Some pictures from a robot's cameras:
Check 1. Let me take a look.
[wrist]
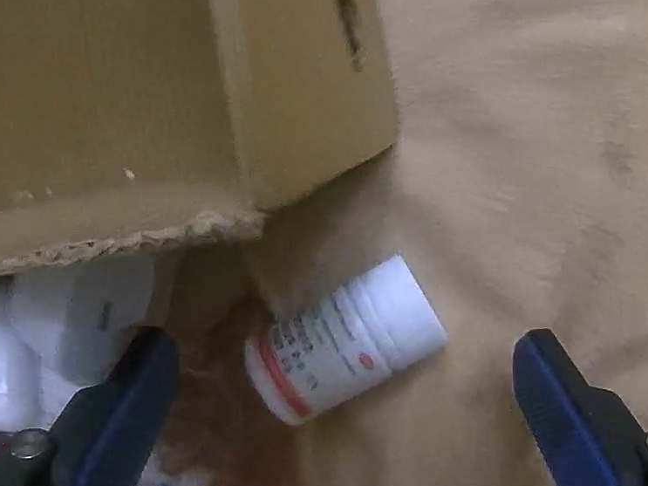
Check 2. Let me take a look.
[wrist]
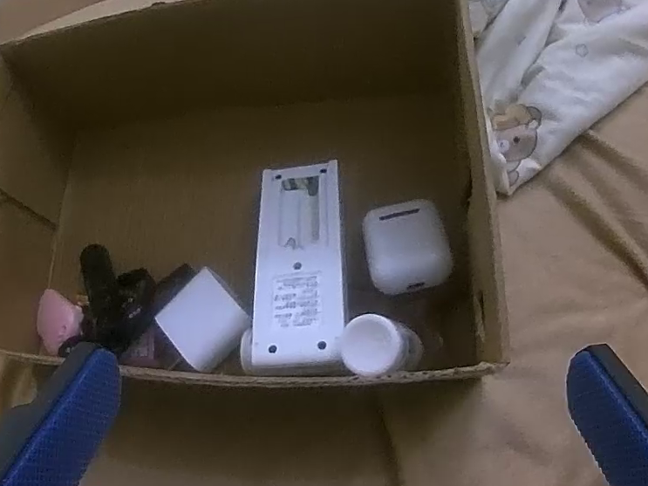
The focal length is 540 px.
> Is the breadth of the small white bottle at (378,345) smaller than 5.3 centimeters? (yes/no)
yes
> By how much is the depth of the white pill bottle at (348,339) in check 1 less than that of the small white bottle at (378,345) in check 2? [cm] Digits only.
9.4
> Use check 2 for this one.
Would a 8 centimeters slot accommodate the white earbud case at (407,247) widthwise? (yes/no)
yes
